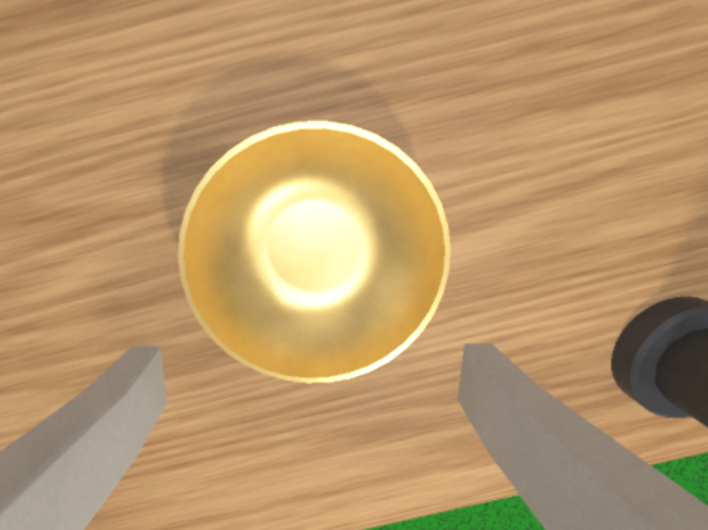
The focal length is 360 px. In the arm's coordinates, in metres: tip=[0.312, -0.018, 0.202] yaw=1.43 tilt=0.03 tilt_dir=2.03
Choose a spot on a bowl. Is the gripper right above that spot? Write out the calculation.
Bowl: pixel (314, 251)
Going straight down, the gripper lands at: (307, 244)
Error right in the image ≈ 0.005 m
Error up in the image ≈ -0.004 m
Image right, in the arm's axes = (cos(yaw), sin(yaw)) = (cos(1.43), sin(1.43)) = (0.140, 0.990)
Image up, in the arm's axes = (-sin(yaw), cos(yaw)) = (-0.990, 0.140)
Move = error right × image right + error up × image up = 0.005 × (0.140, 0.990) + (-0.004) × (-0.990, 0.140) = (0.005, 0.004) m
Goal = tip + move = (0.312, -0.018) + (0.005, 0.004) = (0.317, -0.014) m
Length of the move = √(0.005² + 0.004²) = 0.006 m
Lined up (within 0.02 m)? 0.006 < 0.02, so yes
